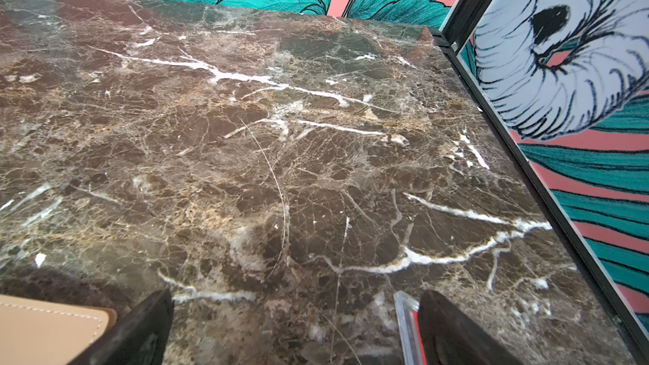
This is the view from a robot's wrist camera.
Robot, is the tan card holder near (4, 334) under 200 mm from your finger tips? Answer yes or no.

yes

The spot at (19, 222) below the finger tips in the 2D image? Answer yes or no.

no

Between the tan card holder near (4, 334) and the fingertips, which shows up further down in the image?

the tan card holder near (4, 334)

